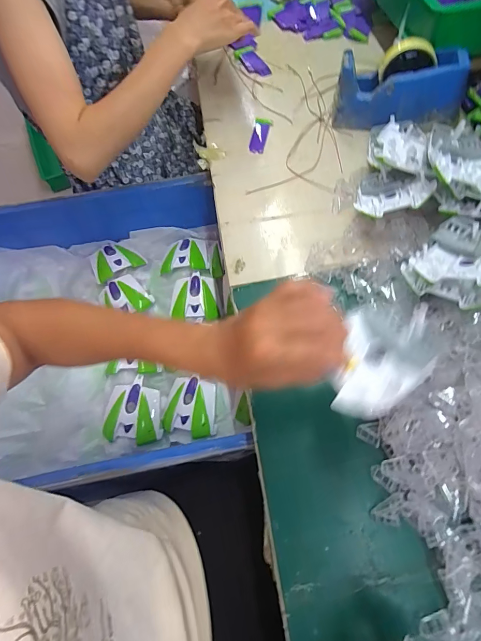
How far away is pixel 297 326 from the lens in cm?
26.4

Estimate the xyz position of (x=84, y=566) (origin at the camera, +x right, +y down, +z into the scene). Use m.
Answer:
(-0.132, 0.214, 0.335)

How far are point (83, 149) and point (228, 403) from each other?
1.406 feet

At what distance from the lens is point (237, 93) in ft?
2.060

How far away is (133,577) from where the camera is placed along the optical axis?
0.388 m

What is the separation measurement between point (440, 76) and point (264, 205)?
0.325 metres

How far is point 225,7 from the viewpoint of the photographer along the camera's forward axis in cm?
49.7

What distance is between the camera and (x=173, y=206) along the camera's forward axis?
0.686 m

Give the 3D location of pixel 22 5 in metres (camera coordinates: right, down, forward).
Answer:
(-0.256, -0.377, 0.438)

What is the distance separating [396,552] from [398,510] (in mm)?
39

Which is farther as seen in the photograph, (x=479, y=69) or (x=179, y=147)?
(x=179, y=147)

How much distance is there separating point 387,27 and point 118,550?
0.989m

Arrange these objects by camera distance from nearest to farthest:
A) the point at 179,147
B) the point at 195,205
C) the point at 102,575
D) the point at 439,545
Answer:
the point at 439,545, the point at 102,575, the point at 195,205, the point at 179,147

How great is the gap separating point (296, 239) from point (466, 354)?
10.42 inches

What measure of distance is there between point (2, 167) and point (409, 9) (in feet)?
6.518

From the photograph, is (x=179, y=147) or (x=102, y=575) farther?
(x=179, y=147)

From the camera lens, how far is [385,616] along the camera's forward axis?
311 mm

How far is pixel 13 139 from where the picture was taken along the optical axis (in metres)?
1.821

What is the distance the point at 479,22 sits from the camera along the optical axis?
18.50 inches

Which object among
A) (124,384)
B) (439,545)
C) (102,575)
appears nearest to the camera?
(439,545)

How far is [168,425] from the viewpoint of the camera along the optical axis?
0.596 meters

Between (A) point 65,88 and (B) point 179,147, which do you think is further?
(B) point 179,147

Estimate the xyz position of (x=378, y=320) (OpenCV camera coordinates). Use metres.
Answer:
(0.131, -0.001, 0.313)
